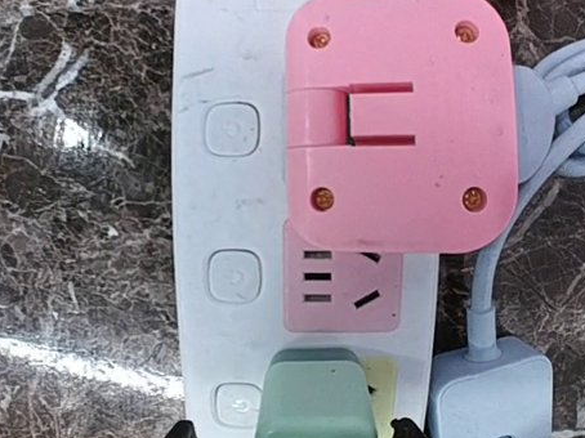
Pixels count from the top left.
* **the green plug at 315,421 depth:** 8.3 centimeters
* **depth gap the spot at pixel 161,416 vs the white power strip at 228,63:** 4.2 centimeters
* **the spot at pixel 278,331 distance from viewpoint:** 12.6 centimeters
* **camera range to the pink plug at 401,120:** 9.8 centimeters
* **the spot at pixel 286,290 depth from viewpoint:** 12.4 centimeters
* **the spot at pixel 272,126 depth from viewpoint:** 12.0 centimeters
* **which nearer the spot at pixel 423,110 or the spot at pixel 28,9:** The spot at pixel 423,110
* **direct distance the pink plug at 401,120–the green plug at 315,421:** 6.9 centimeters
